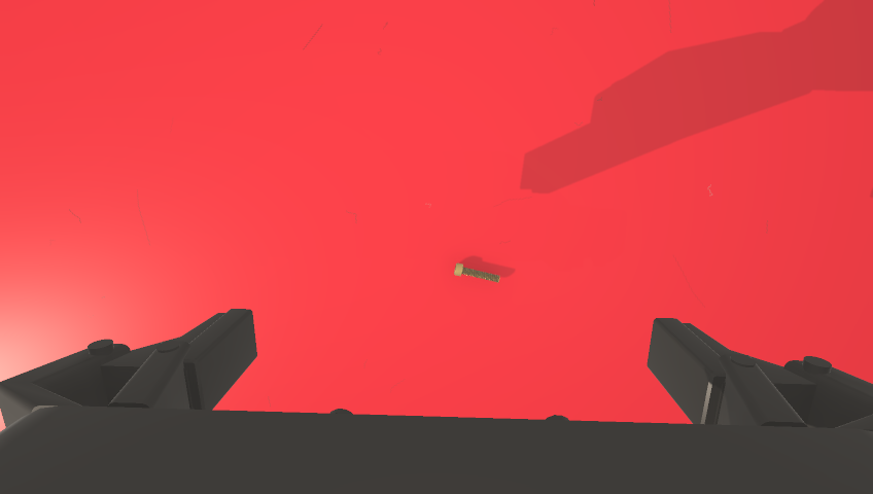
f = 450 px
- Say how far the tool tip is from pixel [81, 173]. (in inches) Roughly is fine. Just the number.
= 6
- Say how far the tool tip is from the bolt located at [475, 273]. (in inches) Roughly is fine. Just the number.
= 2
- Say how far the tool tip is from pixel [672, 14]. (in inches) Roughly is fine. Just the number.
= 5
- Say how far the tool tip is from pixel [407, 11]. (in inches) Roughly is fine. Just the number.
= 4
